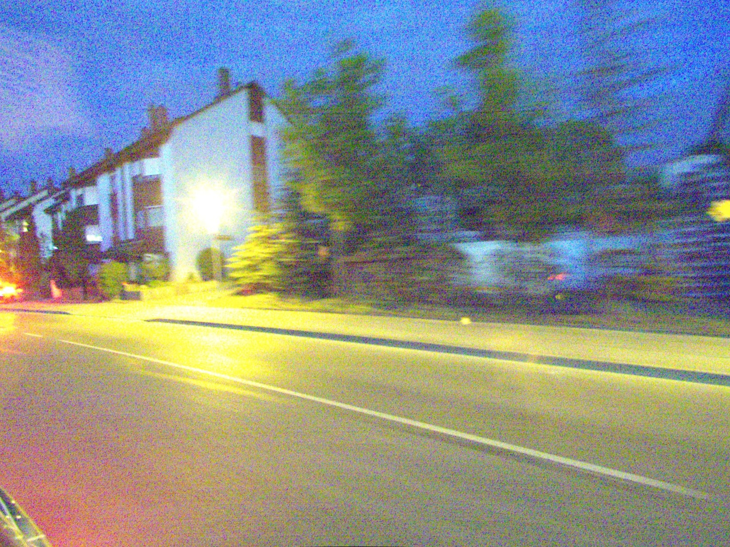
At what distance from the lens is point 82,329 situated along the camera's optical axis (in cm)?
1437

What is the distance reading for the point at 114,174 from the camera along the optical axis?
28.0 m

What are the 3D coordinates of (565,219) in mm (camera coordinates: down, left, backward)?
(-1098, -4205, -9624)

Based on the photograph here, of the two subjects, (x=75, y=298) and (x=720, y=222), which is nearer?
(x=720, y=222)

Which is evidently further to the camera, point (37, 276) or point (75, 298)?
point (37, 276)

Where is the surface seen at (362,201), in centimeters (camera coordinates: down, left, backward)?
(-220, 8, -1434)

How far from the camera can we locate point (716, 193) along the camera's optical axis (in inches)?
664

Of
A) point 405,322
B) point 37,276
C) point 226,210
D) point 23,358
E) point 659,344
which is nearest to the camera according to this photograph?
point 659,344

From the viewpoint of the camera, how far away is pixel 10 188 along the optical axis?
207ft

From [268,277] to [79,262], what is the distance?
1514 cm

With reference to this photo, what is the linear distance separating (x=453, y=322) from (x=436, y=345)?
8.88 ft

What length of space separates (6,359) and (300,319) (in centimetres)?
673

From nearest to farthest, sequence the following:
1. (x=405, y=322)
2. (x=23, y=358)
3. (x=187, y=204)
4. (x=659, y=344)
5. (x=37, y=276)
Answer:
(x=659, y=344) → (x=23, y=358) → (x=405, y=322) → (x=187, y=204) → (x=37, y=276)

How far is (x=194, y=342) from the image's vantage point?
10508mm

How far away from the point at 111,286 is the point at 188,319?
1117 cm

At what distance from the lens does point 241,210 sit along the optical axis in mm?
27311

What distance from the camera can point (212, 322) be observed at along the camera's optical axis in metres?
13.9

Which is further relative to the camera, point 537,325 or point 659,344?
point 537,325

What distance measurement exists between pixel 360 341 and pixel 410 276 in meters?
3.82

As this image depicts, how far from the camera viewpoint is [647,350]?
720 cm

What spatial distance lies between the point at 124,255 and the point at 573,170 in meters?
23.7

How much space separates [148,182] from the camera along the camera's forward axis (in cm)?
2535

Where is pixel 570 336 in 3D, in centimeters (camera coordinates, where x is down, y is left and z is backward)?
(114, -382, -849)
